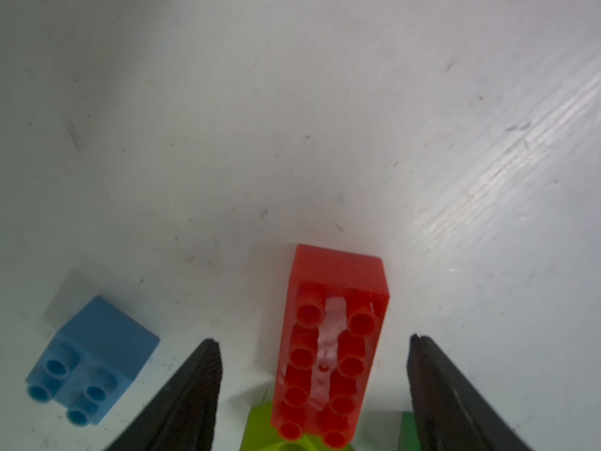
Measured in 3D, the distance from the small blue brick near <92, 359> to the loose red brick near <334, 351> is 3 in.
The range from the camera to the small blue brick near <92, 359> is 4 in.
